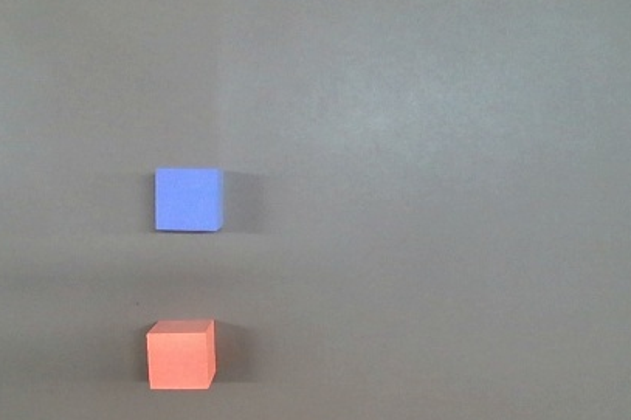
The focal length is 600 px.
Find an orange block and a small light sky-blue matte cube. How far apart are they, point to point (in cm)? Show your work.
Orange block: at (180, 344), depth ≈ 61.6 cm
Small light sky-blue matte cube: at (186, 192), depth ≈ 58.3 cm
Gap in the image plane ≈ 15.1 cm
Depth gap = 61.6 - 58.3 = 3.3 cm
Distance = sqrt(gap in the image plane^2 + depth gap^2) = sqrt(15.1^2 + 3.3^2) = 15.5 cm
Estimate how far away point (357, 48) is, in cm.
60.6
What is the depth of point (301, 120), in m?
0.623
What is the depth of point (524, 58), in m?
0.598
